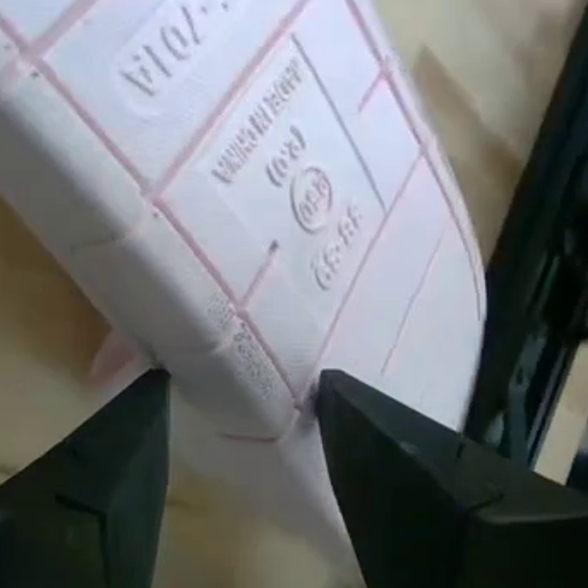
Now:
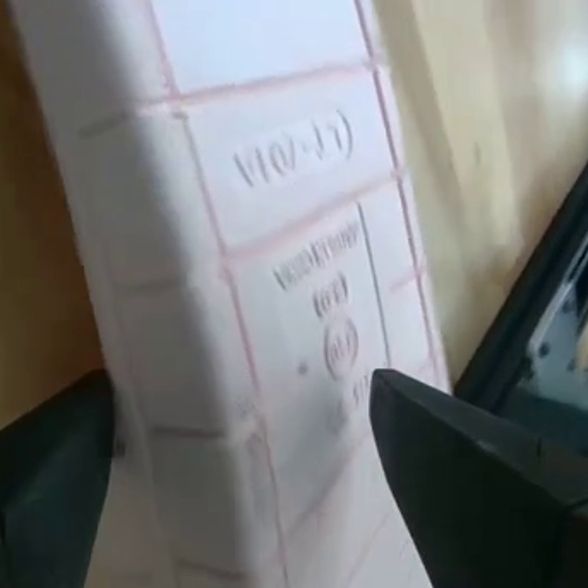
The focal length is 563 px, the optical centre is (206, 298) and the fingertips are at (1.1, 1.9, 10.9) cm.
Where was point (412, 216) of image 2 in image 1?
[364, 8]
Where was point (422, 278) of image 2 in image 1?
[393, 73]
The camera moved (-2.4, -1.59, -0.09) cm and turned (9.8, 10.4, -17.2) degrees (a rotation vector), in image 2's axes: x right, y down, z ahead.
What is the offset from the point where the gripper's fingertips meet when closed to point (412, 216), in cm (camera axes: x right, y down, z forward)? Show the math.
In image 1: (364, 8)
Lens distortion: small
Without the rotation = (364, 8) rotated by (-9.8, -10.4, 17.2) degrees = (309, 167)
Shift in x = 309 - 412 = -103 px
Pixels from centre = 309 - 206 = 103 px
Depth = (focal length * move right - pixels from centre * move ahead) / shift = (563 * (-2.4) - 103 * (-0.09)) / (-103) = (-1351.2 - (-9.27)) / (-103) = -1341.93 / (-103) = 13.0 cm
Right of the camera = (x - centre x) * depth / focal length = (412 - 206) * 13.0 / 563 = 4.8 cm
Down from the camera = (y - centre y) * depth / focal length = (216 - 298) * 13.0 / 563 = -1.9 cm
Offset = (right, down, depth) - fingertips = (4.8, -1.9, 13.0) - (1.1, 1.9, 10.9) = (3.7, -3.8, 2.1) cm
If I closed now, would that point be between the fingertips? no
